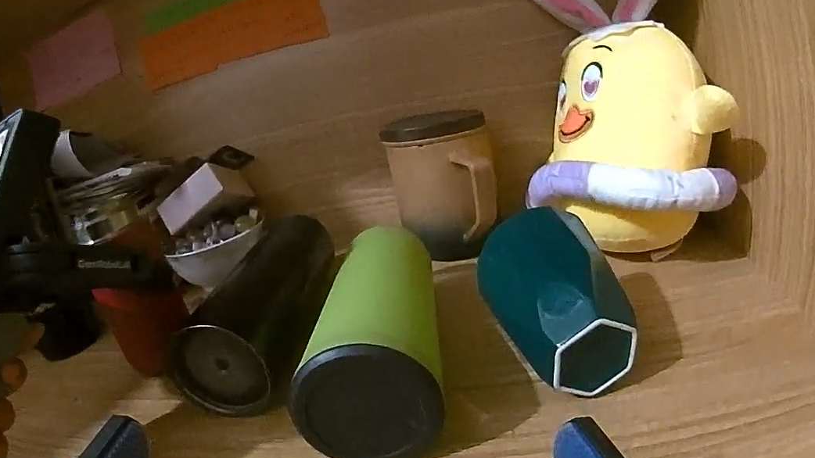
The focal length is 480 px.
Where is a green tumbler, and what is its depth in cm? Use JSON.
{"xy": [364, 395], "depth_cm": 19.2}
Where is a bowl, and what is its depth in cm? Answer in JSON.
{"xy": [203, 267], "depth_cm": 43.2}
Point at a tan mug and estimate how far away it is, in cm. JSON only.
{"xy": [438, 155], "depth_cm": 35.7}
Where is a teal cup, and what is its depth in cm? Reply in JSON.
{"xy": [551, 288], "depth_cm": 21.1}
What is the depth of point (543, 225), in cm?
24.0
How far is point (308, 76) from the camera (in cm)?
44.0
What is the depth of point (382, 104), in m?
0.439
